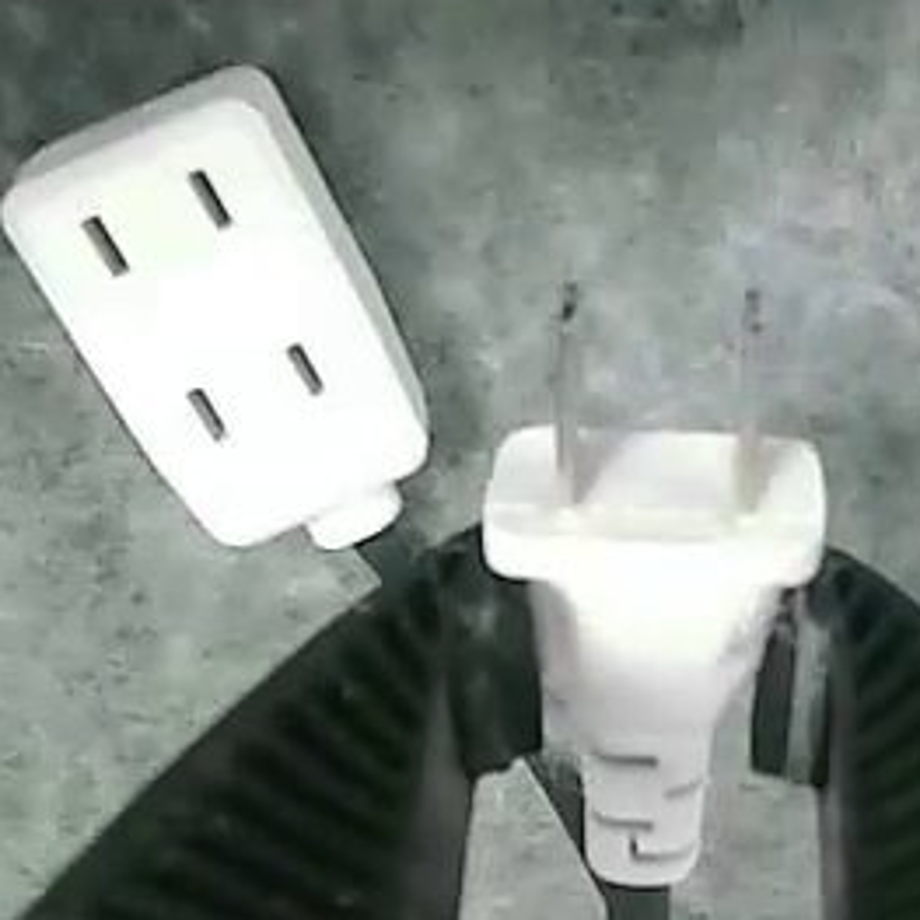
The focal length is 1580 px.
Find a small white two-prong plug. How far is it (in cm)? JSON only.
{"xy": [659, 547], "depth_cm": 11.7}
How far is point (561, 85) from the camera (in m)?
0.200
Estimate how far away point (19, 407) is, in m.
0.200
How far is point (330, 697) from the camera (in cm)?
10.6
